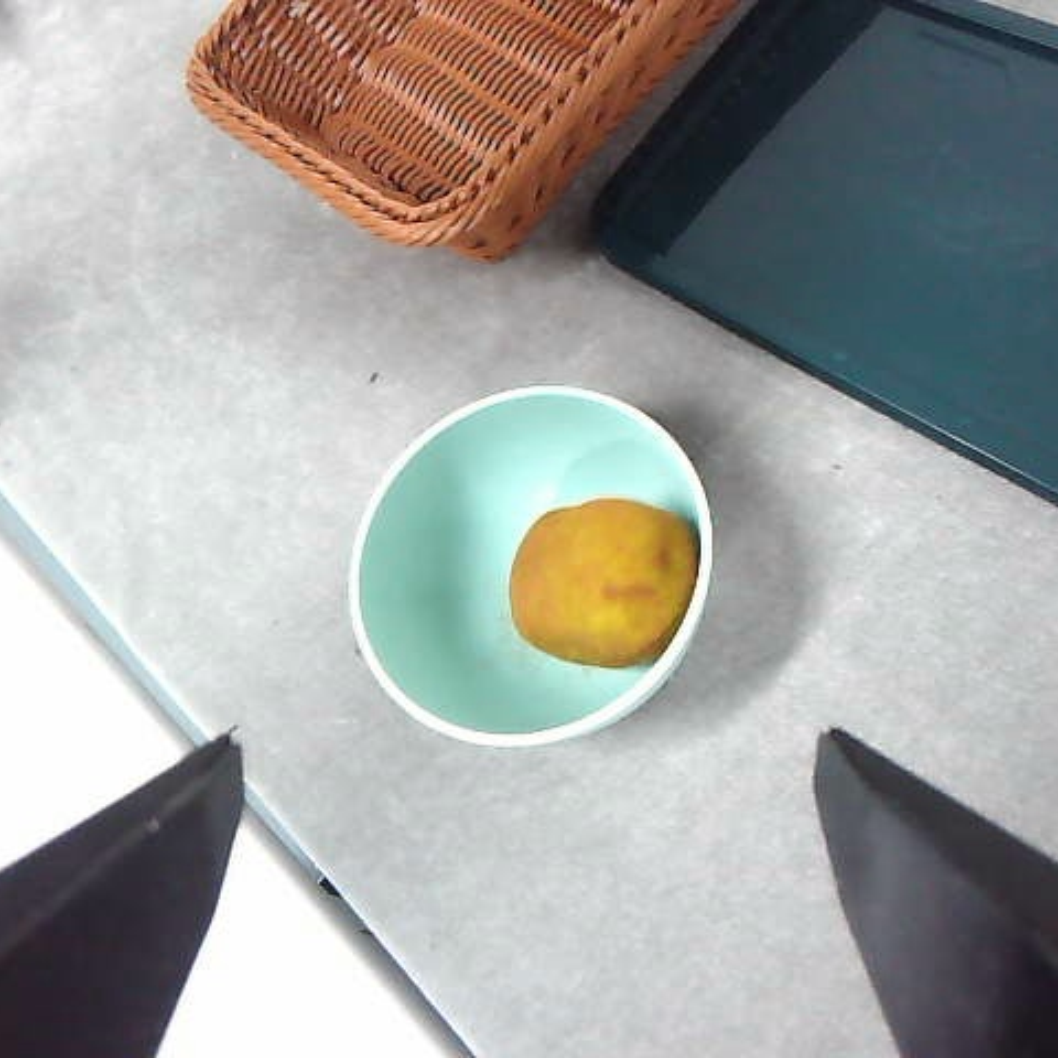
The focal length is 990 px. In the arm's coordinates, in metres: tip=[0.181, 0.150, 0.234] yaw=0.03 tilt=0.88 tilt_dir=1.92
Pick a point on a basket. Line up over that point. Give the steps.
Basket: at (435, 100)
Spot straight below the gripper: (774, 913)
Gap right in the image ≈ -0.116 m
Gap up in the image ≈ 0.350 m
Image right, in the arm's axes = (cos(yaw), sin(yaw)) = (cos(0.03), sin(0.03)) = (1.000, 0.030)
Image up, in the arm's axes = (-sin(yaw), cos(yaw)) = (-0.030, 1.000)
Move = gap right * image right + gap up * image up = -0.116 * (1.000, 0.030) + 0.350 * (-0.030, 1.000) = (-0.127, 0.347) m
Goal = tip + move = (0.181, 0.150) + (-0.127, 0.347) = (0.054, 0.497) m
Length of the move = sqrt((-0.127)^2 + 0.347^2) = 0.370 m
Lined up before the move (within 0.02 m)? 0.370 >= 0.02, so no
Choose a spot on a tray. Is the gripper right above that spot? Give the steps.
Tray: at (953, 243)
Spot straight below the gripper: (774, 913)
Gap right in the image ≈ 0.087 m
Gap up in the image ≈ 0.221 m
Image right, in the arm's axes = (cos(yaw), sin(yaw)) = (cos(0.03), sin(0.03)) = (1.000, 0.030)
Image up, in the arm's axes = (-sin(yaw), cos(yaw)) = (-0.030, 1.000)
Move = gap right * image right + gap up * image up = 0.087 * (1.000, 0.030) + 0.221 * (-0.030, 1.000) = (0.080, 0.224) m
Goal = tip + move = (0.181, 0.150) + (0.080, 0.224) = (0.261, 0.374) m
Length of the move = sqrt(0.080^2 + 0.224^2) = 0.238 m
Lined up (within 0.02 m)? 0.238 >= 0.02, so no
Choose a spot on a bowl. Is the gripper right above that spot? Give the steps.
Bowl: at (446, 574)
Spot straight below the gripper: (774, 913)
Gap right in the image ≈ -0.101 m
Gap up in the image ≈ 0.112 m
Image right, in the arm's axes = (cos(yaw), sin(yaw)) = (cos(0.03), sin(0.03)) = (1.000, 0.030)
Image up, in the arm's axes = (-sin(yaw), cos(yaw)) = (-0.030, 1.000)
Move = gap right * image right + gap up * image up = -0.101 * (1.000, 0.030) + 0.112 * (-0.030, 1.000) = (-0.104, 0.109) m
Goal = tip + move = (0.181, 0.150) + (-0.104, 0.109) = (0.077, 0.259) m
Length of the move = sqrt((-0.104)^2 + 0.109^2) = 0.151 m
Lined up (within 0.02 m)? 0.151 >= 0.02, so no
